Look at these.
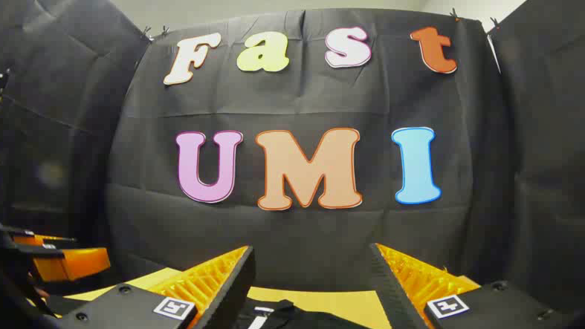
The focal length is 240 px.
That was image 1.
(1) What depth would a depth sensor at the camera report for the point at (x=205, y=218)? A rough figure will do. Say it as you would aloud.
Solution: Thirty-three inches
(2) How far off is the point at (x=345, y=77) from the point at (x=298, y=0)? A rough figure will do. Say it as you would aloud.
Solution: Seventy-eight inches
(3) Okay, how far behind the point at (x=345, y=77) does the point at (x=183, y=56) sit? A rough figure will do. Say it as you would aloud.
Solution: Seven inches
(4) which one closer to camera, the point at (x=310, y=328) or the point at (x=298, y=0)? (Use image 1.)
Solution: The point at (x=310, y=328)
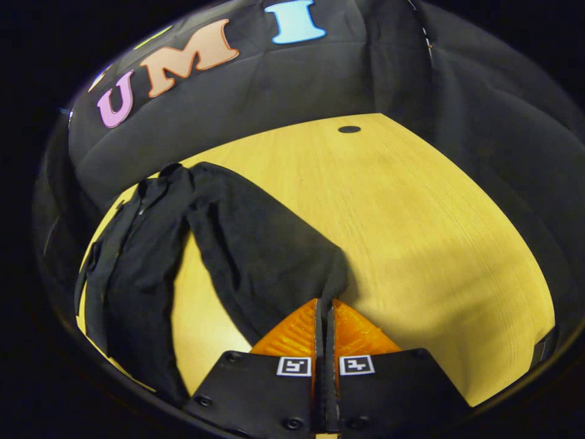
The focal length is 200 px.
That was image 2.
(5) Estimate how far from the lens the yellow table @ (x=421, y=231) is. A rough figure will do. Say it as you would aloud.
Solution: Seven inches
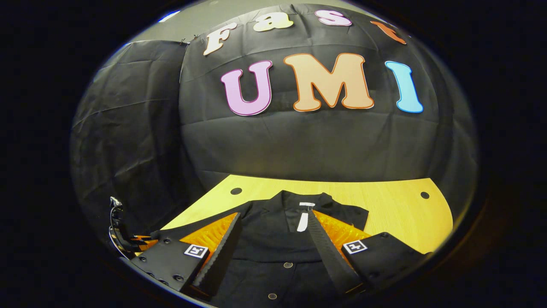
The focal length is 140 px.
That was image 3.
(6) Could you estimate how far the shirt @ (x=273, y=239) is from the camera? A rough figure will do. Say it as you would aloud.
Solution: Thirteen inches
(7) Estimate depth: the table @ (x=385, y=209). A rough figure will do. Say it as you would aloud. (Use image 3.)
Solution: Thirteen inches
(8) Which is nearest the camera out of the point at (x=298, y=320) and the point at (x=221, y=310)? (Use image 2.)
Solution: The point at (x=298, y=320)
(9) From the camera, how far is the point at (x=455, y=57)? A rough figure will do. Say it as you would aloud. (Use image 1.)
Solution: Thirty-one inches
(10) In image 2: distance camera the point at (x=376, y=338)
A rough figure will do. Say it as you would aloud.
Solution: Three inches
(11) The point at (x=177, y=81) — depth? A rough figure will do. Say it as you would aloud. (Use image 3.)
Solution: Twenty-seven inches
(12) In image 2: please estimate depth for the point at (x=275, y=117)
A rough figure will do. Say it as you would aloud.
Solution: Twenty-three inches
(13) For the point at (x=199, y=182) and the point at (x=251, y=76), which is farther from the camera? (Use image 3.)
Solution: The point at (x=199, y=182)
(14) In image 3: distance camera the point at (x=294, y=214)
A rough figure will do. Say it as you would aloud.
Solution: Seventeen inches
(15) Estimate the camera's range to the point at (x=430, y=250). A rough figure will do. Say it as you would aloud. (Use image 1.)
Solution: Twenty-six inches
